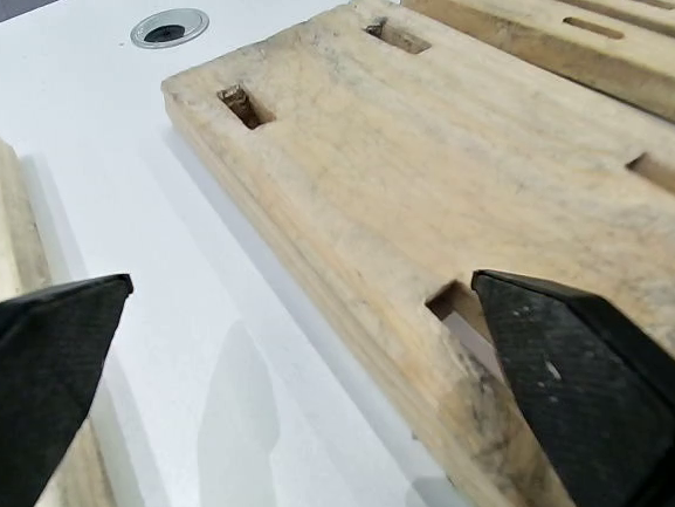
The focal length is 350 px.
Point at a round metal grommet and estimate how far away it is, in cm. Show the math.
Pixel: (177, 26)
Endpoints: (131, 37), (207, 18)
Apparent size = √((207 − 131)² + (37 − 18)²) = 78 px
Actual size ≈ 6.3 cm
Distance from the camera = focal length × actual size ÷ apparent size = 350 × 6.3 ÷ 78 = 28.3 cm
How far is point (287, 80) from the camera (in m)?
0.183
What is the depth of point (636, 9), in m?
0.196
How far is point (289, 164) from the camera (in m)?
0.148
